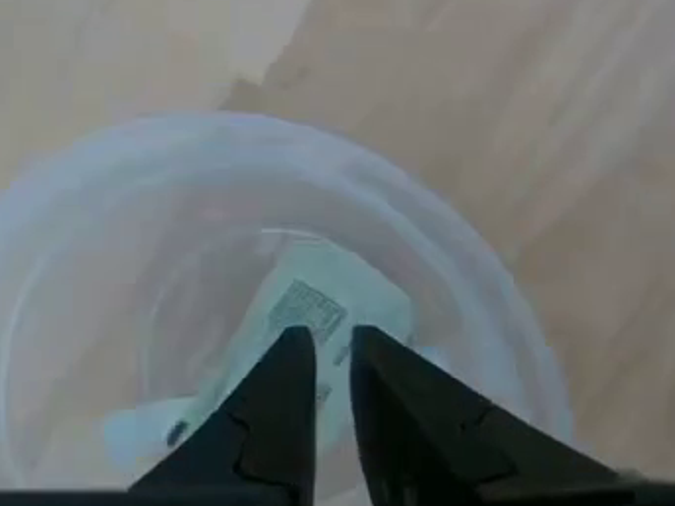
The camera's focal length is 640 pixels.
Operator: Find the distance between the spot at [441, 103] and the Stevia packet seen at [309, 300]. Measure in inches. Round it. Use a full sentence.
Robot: Measured point to point, the spot at [441, 103] and the Stevia packet seen at [309, 300] are 2 inches apart.
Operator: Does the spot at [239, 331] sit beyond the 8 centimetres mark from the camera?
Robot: Yes.
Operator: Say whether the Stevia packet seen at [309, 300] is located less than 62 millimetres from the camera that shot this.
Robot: No.
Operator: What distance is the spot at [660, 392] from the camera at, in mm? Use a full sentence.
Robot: The z-distance from the camera to the spot at [660, 392] is 138 millimetres.
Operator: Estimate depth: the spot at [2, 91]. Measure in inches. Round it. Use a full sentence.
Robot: The z-distance from the camera to the spot at [2, 91] is 6 inches.
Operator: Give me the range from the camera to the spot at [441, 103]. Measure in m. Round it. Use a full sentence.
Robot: The distance from the camera to the spot at [441, 103] is 0.14 metres.
